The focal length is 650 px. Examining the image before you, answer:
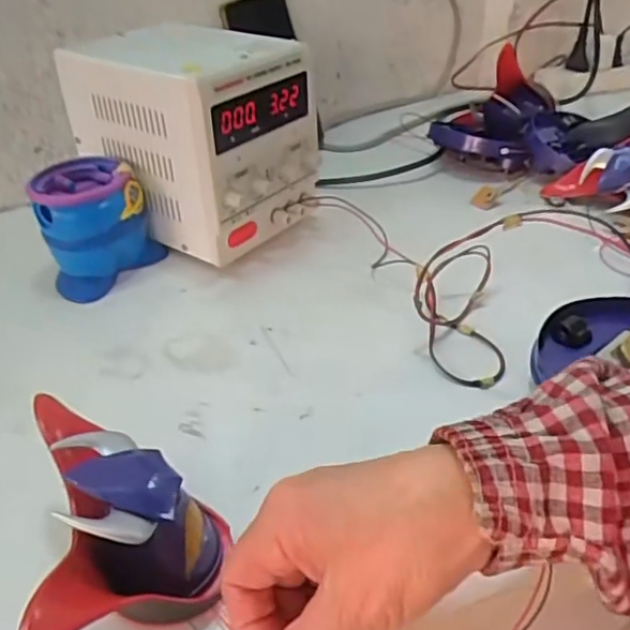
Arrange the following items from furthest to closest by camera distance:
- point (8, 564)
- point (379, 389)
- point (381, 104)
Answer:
1. point (381, 104)
2. point (379, 389)
3. point (8, 564)

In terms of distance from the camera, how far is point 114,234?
0.49 meters

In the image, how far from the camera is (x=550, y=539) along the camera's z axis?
220mm

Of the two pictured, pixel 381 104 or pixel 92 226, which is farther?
pixel 381 104

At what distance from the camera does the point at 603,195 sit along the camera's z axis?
571 mm

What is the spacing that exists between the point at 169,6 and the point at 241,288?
0.31 metres

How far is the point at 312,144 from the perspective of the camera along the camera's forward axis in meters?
0.54

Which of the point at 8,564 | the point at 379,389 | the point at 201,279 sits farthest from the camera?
the point at 201,279

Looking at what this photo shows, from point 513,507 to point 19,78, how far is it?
55.7 cm

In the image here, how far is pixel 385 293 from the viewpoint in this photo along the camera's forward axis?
494mm

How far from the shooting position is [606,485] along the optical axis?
211mm

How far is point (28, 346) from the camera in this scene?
0.44 m

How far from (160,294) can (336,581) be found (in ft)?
1.05

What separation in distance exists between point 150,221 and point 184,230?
1.46 inches

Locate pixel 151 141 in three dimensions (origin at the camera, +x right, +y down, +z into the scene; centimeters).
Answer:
(-12.4, -13.1, 49.1)

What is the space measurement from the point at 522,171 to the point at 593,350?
28.5 cm

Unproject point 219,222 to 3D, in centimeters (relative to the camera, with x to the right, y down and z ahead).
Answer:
(-7.3, -7.1, 49.4)

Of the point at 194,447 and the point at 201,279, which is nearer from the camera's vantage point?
the point at 194,447

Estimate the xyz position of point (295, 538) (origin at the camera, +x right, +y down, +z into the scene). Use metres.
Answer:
(-0.007, 0.079, 0.229)

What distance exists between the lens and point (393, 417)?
388 millimetres

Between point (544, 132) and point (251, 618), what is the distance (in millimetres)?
570

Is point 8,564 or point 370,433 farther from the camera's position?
point 370,433

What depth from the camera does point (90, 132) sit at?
1.742 ft
